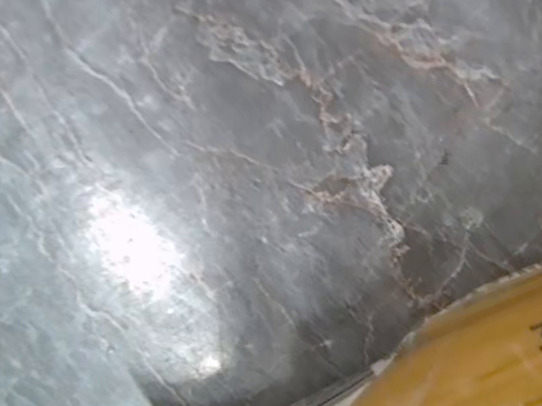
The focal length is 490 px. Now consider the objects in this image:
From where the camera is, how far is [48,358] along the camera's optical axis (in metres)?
0.132

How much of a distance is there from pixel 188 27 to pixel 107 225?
1.79 inches

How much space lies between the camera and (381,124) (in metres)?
0.110

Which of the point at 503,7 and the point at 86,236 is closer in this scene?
the point at 503,7

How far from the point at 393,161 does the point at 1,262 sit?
91mm

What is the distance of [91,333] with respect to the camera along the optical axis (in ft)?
0.425

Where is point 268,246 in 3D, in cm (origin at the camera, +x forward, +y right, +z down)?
(11.9, 0.1, 0.9)

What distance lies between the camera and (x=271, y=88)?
0.113 meters

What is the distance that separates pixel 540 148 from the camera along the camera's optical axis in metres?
0.105

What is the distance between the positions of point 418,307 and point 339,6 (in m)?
0.069

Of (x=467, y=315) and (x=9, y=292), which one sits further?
(x=9, y=292)

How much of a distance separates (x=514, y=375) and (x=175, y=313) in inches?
3.10

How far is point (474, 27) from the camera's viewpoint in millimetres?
103

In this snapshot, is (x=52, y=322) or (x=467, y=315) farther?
(x=52, y=322)

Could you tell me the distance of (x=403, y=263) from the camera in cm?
11.5

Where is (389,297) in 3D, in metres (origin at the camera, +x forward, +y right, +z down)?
(0.117, 0.030, 0.022)

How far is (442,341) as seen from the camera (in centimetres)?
9.6

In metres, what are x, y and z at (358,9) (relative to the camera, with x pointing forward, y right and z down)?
(0.107, 0.020, -0.040)

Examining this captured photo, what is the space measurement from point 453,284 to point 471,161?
0.096 ft

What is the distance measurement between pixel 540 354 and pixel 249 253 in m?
0.069

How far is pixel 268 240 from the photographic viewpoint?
11.9 cm
